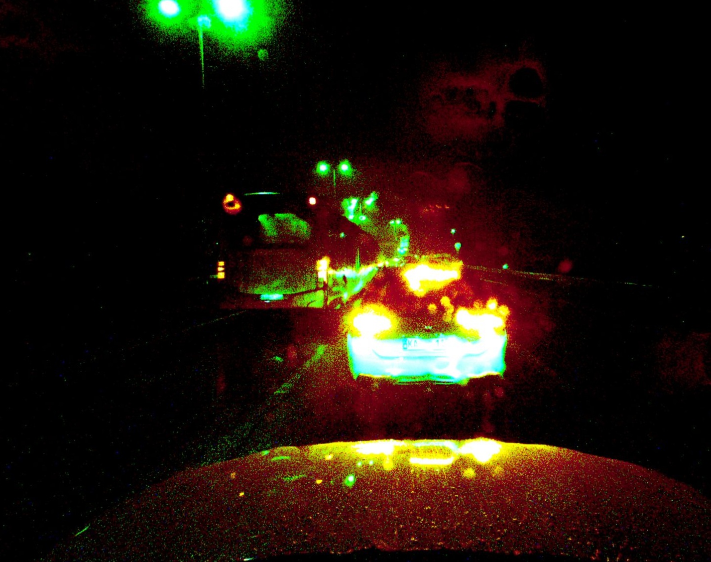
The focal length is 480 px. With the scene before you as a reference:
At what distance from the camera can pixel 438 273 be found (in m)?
5.16

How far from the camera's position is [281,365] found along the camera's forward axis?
440 inches

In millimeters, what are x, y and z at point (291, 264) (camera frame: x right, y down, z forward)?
(-1441, -363, 11153)

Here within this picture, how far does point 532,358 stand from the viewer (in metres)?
7.07

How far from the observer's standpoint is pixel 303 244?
11207 millimetres

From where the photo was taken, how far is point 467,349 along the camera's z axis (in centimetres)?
474

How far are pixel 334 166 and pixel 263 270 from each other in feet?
118

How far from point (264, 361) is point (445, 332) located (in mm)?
7166

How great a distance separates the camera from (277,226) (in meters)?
11.1

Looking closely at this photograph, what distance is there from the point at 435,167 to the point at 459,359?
6.24ft

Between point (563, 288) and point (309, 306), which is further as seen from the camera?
point (563, 288)

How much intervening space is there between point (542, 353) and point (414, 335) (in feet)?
11.7

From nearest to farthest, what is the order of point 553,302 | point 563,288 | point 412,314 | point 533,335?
point 412,314 → point 533,335 → point 553,302 → point 563,288

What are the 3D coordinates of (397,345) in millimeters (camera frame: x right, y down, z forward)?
(414, 631, 4836)

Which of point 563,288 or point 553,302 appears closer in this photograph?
point 553,302

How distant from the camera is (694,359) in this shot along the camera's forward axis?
663cm

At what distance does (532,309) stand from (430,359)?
9900mm

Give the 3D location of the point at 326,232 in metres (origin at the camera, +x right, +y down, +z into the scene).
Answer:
(-0.65, -1.08, 11.15)

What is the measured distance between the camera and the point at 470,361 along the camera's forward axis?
4.65 m

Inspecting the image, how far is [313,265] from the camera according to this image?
11.1 m

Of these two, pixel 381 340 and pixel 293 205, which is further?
pixel 293 205

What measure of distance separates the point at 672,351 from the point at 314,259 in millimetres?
7265

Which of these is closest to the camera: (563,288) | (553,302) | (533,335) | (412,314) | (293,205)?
(412,314)
